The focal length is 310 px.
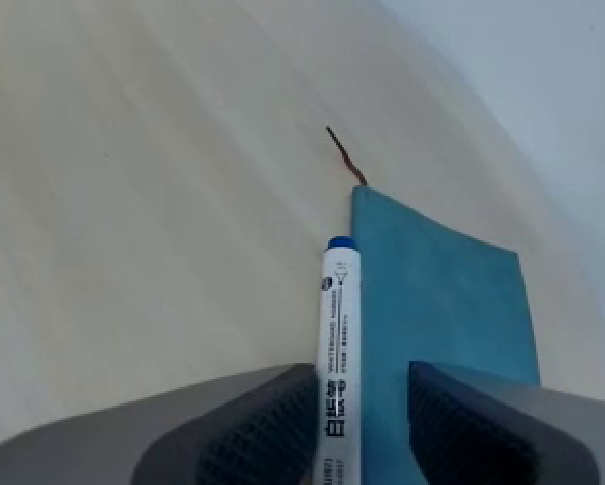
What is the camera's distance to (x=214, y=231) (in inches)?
4.76

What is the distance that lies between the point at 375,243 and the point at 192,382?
10.4 centimetres

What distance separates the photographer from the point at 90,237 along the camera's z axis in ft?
0.316

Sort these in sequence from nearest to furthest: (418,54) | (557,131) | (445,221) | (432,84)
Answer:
(445,221), (432,84), (418,54), (557,131)

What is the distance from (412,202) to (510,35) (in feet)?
2.081

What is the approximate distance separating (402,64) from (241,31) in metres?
0.258

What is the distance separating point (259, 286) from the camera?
0.121 m

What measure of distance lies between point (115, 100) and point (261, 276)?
0.099 meters

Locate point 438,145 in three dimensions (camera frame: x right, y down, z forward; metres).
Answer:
(0.139, -0.100, 0.286)

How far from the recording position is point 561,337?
25.3 cm

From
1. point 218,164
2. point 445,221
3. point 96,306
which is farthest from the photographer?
point 445,221

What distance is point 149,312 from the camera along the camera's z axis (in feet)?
0.319

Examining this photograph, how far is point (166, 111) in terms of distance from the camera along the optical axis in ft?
0.435

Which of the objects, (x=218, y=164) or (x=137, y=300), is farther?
(x=218, y=164)

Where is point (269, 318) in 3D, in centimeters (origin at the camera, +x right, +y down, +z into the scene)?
(-1.3, 2.9, 11.7)

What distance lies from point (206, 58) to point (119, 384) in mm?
166

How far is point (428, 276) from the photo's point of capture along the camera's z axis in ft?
0.530

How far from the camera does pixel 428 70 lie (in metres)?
0.433

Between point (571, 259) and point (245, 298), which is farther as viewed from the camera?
point (571, 259)

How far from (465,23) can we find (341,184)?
0.686m

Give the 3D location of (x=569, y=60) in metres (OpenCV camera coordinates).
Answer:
(0.555, -0.391, 0.432)

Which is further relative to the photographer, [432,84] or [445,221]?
[432,84]

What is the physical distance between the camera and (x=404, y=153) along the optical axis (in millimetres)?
232
